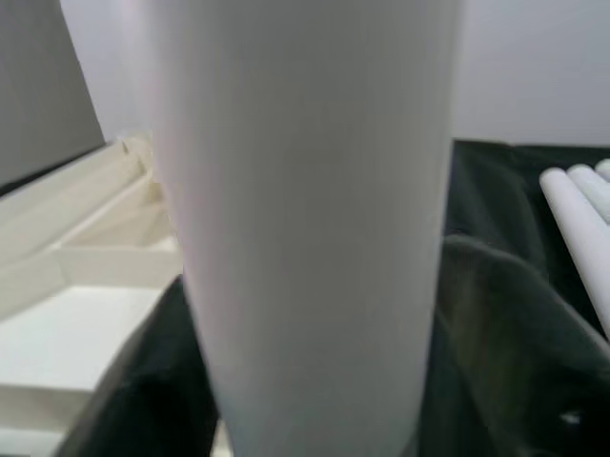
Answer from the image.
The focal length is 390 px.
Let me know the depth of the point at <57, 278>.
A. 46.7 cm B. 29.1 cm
B
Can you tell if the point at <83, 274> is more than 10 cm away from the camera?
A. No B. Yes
B
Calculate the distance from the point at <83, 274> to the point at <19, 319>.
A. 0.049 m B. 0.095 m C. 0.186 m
A
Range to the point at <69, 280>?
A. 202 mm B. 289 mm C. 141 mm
B
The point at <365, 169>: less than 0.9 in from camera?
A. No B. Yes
A
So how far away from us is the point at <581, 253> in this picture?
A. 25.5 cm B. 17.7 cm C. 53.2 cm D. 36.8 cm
A
